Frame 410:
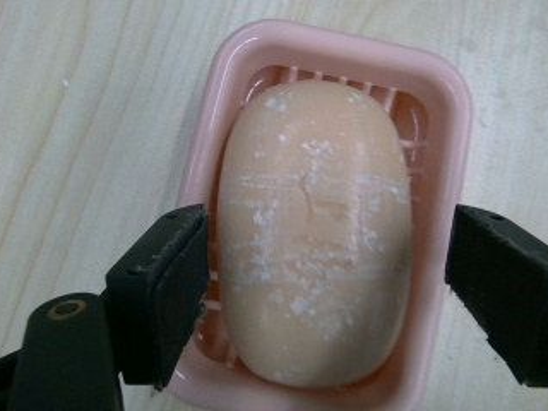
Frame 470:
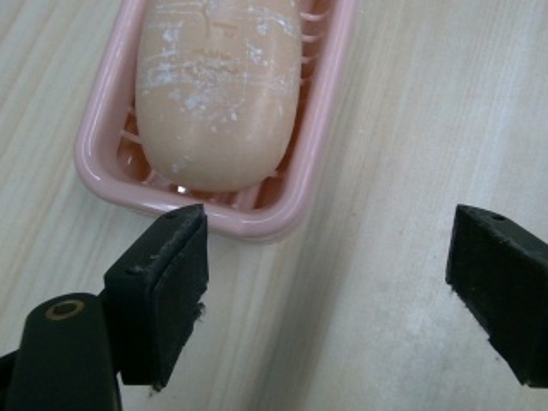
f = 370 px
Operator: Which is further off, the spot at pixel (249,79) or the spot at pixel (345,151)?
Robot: spot at pixel (345,151)
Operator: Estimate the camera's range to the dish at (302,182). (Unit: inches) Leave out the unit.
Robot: 5.1
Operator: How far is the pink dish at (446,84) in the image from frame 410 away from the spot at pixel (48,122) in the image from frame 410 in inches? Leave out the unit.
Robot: 5.9
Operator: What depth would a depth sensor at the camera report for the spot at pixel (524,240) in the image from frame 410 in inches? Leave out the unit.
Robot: 2.9
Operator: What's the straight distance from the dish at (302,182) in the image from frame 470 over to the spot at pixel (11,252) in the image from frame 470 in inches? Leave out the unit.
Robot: 5.2
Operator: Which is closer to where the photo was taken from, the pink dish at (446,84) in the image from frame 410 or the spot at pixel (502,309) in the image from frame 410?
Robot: spot at pixel (502,309) in the image from frame 410
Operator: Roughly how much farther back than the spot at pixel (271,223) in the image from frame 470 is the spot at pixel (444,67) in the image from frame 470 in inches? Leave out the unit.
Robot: 1.5
